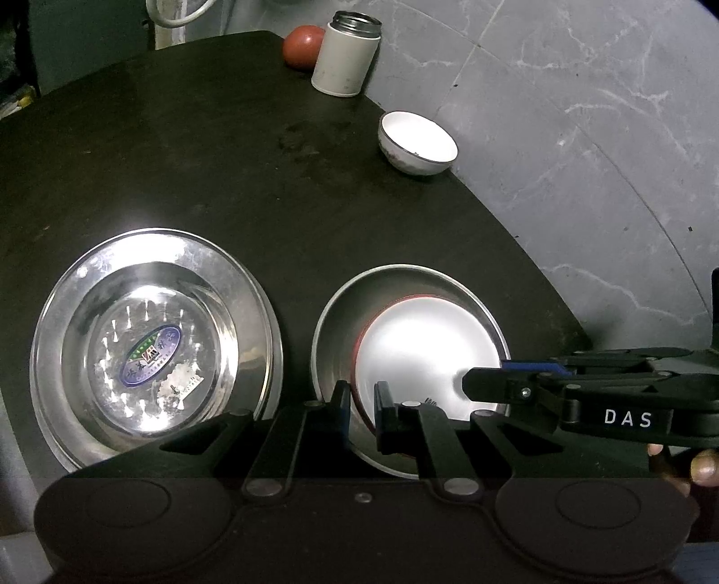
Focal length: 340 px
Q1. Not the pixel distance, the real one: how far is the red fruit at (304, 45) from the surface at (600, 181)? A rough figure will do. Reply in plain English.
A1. It's about 15 inches.

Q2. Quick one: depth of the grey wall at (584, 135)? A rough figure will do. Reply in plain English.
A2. Looks like 9 inches.

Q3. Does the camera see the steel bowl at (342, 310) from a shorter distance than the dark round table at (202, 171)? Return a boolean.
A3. true

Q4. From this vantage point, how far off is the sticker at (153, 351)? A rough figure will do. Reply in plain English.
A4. Close to 7 inches.

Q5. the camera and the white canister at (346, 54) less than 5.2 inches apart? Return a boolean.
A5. false

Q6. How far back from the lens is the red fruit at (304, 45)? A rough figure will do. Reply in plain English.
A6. About 13 inches from the camera.

